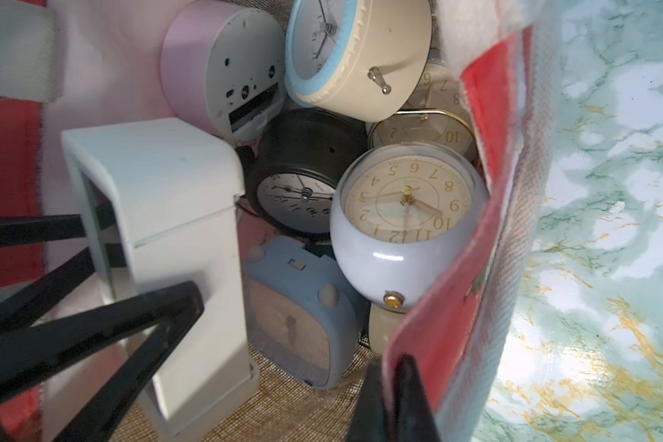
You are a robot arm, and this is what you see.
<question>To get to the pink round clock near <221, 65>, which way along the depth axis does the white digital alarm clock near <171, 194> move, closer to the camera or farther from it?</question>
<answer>farther</answer>
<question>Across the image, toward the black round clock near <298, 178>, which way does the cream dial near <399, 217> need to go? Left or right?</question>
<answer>left</answer>
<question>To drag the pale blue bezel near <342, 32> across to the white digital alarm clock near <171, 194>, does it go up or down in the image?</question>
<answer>down</answer>
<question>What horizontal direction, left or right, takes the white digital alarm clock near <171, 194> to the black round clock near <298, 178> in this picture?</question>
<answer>right</answer>
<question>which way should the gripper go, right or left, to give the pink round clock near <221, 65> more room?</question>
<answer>right</answer>
